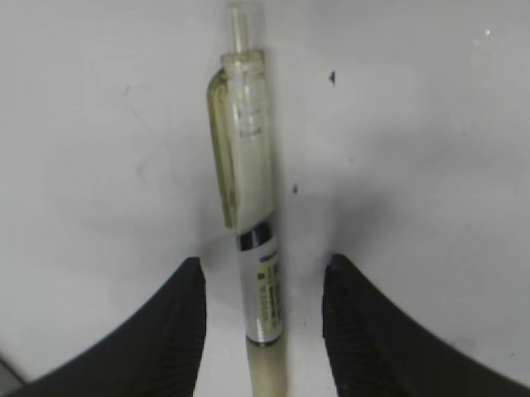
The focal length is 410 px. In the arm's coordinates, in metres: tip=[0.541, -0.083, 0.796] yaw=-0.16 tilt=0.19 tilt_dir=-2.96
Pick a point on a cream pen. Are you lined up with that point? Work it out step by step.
Cream pen: pixel (248, 165)
Going straight down, the gripper lands at: (262, 267)
Error right in the image ≈ -0.003 m
Error up in the image ≈ 0.033 m
Image right, in the arm's axes = (cos(yaw), sin(yaw)) = (cos(-0.16), sin(-0.16)) = (0.987, -0.159)
Image up, in the arm's axes = (-sin(yaw), cos(yaw)) = (0.159, 0.987)
Move = error right × image right + error up × image up = -0.003 × (0.987, -0.159) + 0.033 × (0.159, 0.987) = (0.002, 0.033) m
Goal = tip + move = (0.541, -0.083) + (0.002, 0.033) = (0.543, -0.050) m
Length of the move = √(0.002² + 0.033²) = 0.033 m
Lined up (within 0.02 m)? 0.033 ≥ 0.02, so no
